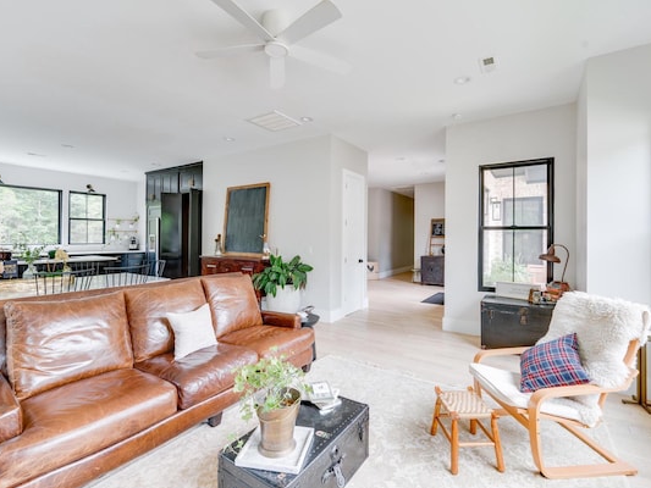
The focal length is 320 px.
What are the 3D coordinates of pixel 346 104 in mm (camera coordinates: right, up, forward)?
(258, 1675, 3734)

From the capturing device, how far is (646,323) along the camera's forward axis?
1798mm

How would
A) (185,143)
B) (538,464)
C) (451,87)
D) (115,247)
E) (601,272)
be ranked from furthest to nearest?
(115,247), (185,143), (451,87), (601,272), (538,464)

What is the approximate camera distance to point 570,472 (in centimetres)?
169

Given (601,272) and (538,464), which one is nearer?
(538,464)

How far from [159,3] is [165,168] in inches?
240

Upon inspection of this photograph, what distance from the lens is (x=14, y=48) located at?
269 centimetres

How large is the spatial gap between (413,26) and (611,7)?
1.33 meters

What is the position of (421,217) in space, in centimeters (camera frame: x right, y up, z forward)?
(288, 79, 924)

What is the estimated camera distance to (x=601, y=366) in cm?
182

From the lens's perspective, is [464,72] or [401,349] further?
[401,349]

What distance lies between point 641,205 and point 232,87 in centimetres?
392

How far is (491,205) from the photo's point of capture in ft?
13.6

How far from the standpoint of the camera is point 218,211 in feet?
21.0

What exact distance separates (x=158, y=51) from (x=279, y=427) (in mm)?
3037

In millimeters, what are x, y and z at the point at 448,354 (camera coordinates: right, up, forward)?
(1394, -1237, 3518)

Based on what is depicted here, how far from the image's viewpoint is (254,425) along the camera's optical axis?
2153 mm

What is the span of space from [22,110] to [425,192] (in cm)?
849

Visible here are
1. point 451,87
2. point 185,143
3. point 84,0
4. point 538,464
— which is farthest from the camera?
point 185,143

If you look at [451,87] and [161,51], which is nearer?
[161,51]

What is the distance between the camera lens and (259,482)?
1.27 metres

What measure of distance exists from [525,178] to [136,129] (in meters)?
5.55

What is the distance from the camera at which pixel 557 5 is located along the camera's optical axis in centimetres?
206
